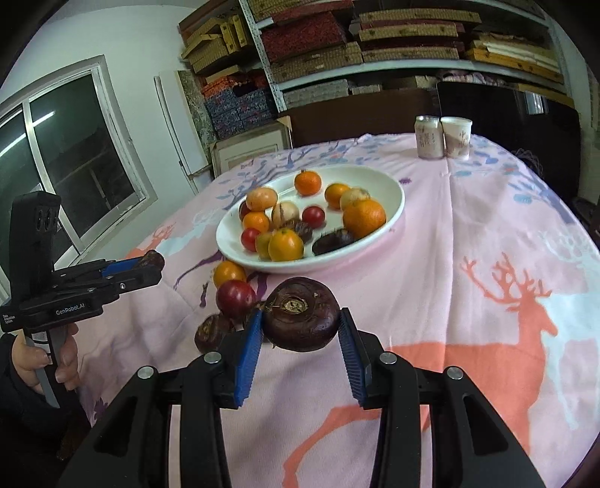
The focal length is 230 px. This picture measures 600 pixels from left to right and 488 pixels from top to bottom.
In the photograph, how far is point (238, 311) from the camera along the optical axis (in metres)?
0.20

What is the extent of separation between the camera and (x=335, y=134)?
3.828ft

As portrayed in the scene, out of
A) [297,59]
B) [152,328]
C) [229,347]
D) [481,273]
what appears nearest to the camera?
[229,347]

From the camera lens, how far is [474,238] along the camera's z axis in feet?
0.66

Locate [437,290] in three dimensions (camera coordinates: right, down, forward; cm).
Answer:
(11.7, 3.0, 17.4)

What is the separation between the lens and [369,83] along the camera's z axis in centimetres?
102.9

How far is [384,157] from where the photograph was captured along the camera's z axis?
0.47m

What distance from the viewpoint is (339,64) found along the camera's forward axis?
35.56 inches

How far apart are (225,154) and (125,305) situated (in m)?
1.42

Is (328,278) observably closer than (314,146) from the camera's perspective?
Yes

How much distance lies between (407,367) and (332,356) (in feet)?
0.33

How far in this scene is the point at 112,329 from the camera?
9.66 inches

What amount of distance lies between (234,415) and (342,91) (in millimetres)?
1417

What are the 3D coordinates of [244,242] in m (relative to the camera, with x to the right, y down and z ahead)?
(-0.069, -0.016, 0.274)

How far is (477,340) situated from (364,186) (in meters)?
0.27

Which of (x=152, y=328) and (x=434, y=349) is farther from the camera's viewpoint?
(x=152, y=328)

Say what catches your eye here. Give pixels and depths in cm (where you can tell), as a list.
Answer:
- red fruit [236, 297]: 20.0 cm
- water chestnut [210, 332]

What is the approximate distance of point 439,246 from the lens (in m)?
0.21
